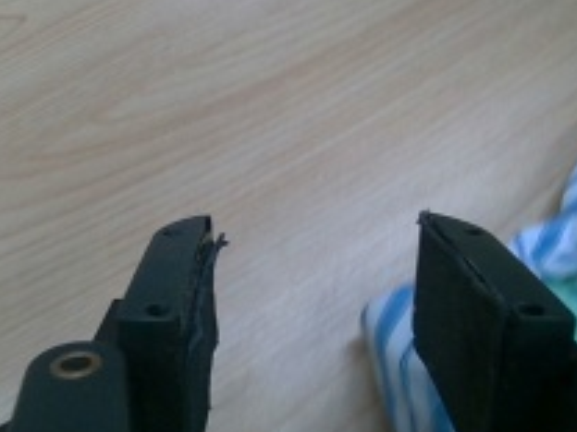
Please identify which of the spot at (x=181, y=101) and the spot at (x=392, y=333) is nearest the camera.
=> the spot at (x=392, y=333)
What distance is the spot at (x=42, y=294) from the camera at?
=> 6.0 inches
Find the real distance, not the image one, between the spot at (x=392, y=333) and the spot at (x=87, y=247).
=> 3.2 inches
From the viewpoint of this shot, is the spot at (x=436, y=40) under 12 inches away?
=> yes
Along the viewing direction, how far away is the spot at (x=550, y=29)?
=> 8.0 inches
